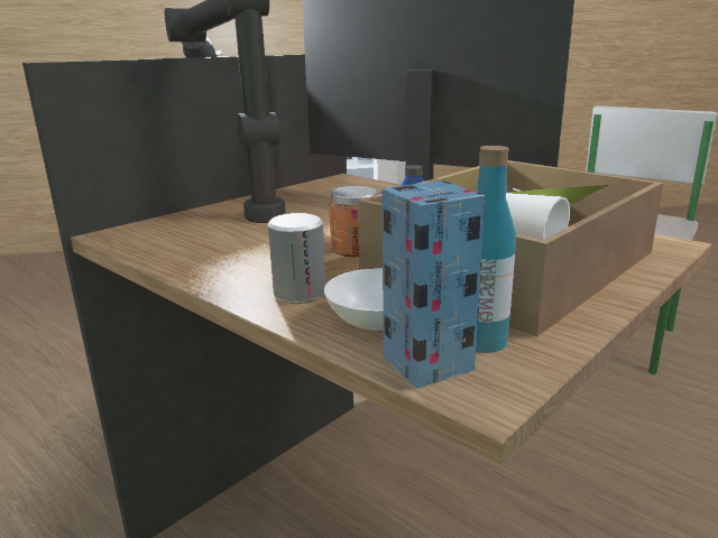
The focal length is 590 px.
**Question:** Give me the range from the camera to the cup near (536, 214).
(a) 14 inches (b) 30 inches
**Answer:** (b)

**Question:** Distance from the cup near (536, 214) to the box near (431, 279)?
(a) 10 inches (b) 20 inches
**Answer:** (a)

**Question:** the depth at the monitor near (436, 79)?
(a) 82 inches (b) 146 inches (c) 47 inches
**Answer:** (c)

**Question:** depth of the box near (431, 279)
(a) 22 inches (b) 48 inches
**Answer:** (a)

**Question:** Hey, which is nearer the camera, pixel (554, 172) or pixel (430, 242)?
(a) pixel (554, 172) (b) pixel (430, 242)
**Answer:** (b)

